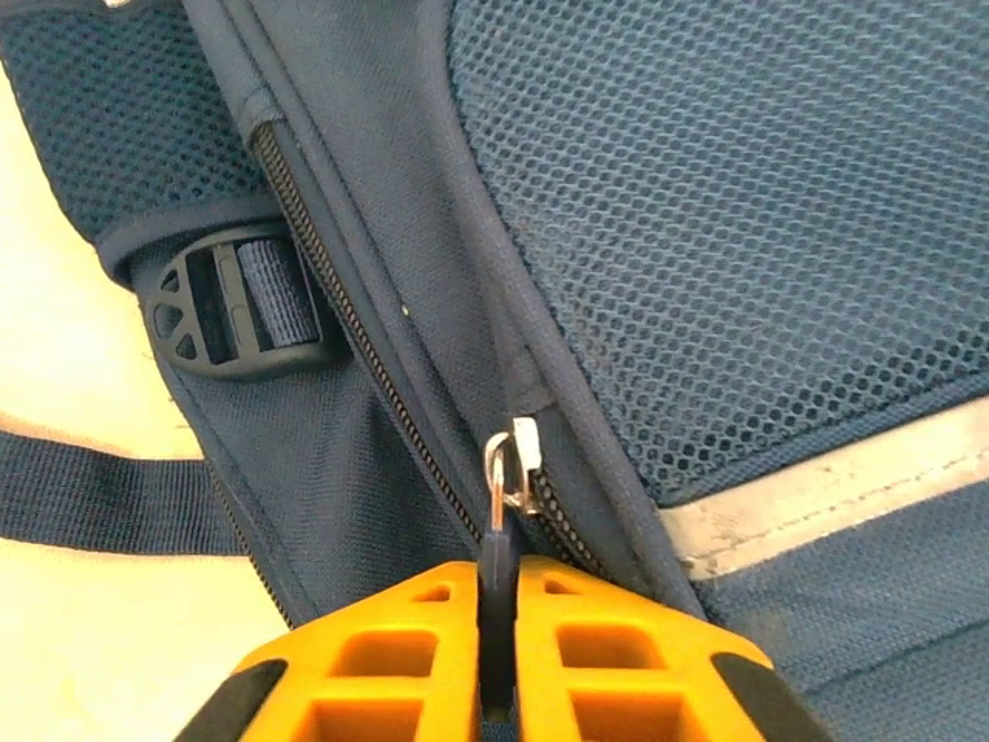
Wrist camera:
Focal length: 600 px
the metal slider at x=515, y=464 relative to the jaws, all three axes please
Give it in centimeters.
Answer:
The arm brings its fingertips to the metal slider at x=515, y=464 by translating the gripper 0 cm to the right, 2 cm up and 0 cm forward.
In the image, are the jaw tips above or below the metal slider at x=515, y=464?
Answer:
In the image, the jaw tips are below the metal slider at x=515, y=464.
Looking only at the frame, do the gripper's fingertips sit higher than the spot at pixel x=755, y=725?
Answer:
Yes.
